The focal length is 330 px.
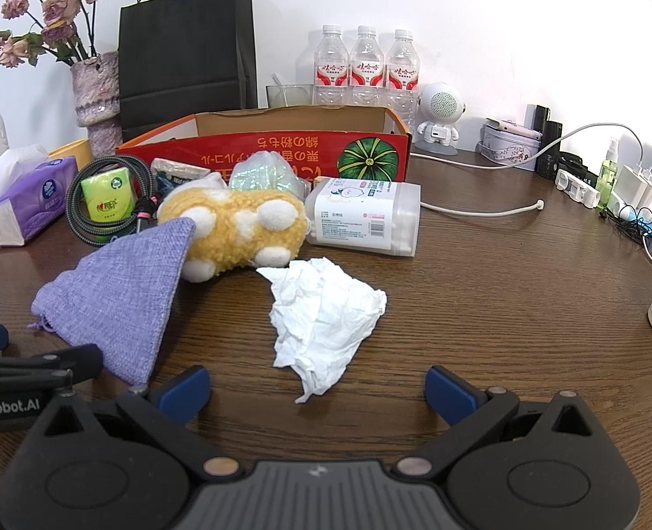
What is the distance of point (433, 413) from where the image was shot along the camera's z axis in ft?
0.462

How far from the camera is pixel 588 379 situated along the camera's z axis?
15.0 cm

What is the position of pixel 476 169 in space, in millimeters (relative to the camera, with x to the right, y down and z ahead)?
(247, -161, 488)

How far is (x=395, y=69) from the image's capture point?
0.505 metres

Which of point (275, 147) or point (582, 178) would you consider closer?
point (275, 147)

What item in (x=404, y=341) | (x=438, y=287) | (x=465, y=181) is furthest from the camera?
(x=465, y=181)

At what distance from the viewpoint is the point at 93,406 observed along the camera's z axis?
0.067m

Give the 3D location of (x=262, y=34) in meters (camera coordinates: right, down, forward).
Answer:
(-0.121, -0.455, 0.522)

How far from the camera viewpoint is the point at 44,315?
17.1 cm

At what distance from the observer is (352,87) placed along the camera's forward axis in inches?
20.86

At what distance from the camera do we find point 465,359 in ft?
0.553

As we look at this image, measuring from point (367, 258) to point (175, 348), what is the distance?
0.151m

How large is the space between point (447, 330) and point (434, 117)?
0.484 metres

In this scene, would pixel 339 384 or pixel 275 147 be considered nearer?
pixel 339 384

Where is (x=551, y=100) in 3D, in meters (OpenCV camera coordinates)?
(0.485, -0.368, 0.521)

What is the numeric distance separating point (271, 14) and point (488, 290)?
2.028 feet

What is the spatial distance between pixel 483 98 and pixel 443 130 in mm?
134

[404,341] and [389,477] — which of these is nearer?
[389,477]

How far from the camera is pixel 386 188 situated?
0.825ft

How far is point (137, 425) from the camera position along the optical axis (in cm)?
6.4

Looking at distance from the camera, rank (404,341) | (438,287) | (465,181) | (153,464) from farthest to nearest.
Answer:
(465,181), (438,287), (404,341), (153,464)

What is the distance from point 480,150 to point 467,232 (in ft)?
1.336

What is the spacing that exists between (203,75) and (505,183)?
1.723 feet
